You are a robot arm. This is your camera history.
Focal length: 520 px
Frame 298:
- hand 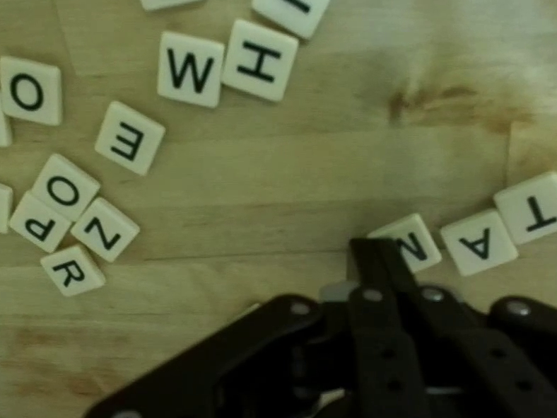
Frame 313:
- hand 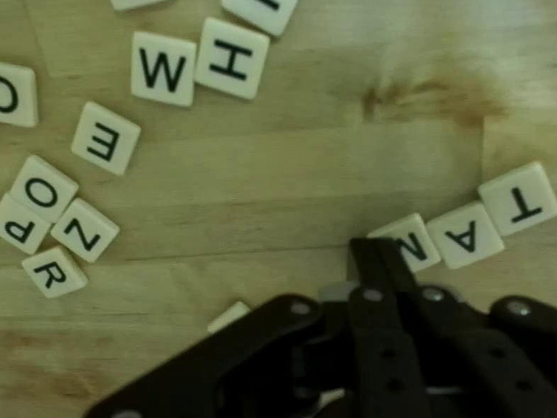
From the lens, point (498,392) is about 3 inches away.
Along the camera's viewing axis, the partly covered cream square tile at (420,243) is 7 inches out.
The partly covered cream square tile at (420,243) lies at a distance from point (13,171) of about 6 inches.
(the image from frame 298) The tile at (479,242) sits 7 inches from the camera.
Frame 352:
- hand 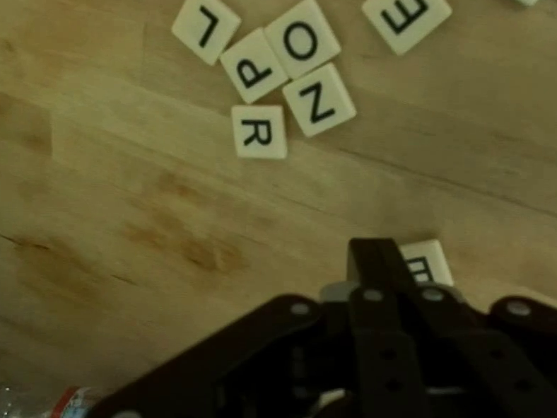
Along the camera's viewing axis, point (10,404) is 10 inches out.
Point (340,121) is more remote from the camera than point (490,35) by 1 inch.
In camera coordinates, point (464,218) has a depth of 7 inches.
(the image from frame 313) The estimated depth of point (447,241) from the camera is 7 inches.
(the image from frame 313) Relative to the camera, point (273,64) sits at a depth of 6 inches.
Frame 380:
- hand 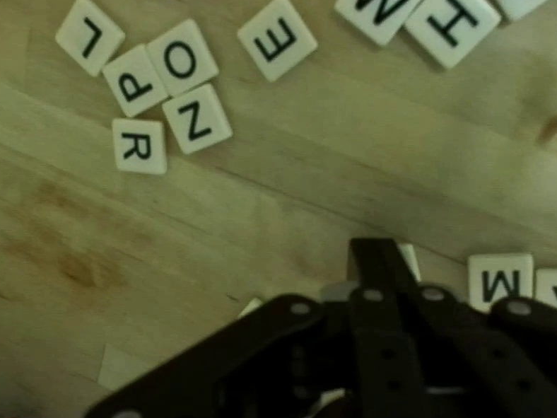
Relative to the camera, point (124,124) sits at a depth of 7 inches.
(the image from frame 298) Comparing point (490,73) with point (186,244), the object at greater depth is point (186,244).
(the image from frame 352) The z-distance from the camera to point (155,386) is 4 inches.
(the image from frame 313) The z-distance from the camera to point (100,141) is 7 inches.
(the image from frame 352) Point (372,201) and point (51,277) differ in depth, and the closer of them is point (372,201).
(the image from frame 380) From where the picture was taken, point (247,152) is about 7 inches away.
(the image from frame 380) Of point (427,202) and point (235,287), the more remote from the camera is point (235,287).
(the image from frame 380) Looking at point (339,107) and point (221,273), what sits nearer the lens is point (339,107).
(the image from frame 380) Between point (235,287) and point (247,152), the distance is 2 inches.
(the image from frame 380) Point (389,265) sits 6 inches from the camera.
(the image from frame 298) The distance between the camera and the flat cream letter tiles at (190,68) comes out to 6 inches.
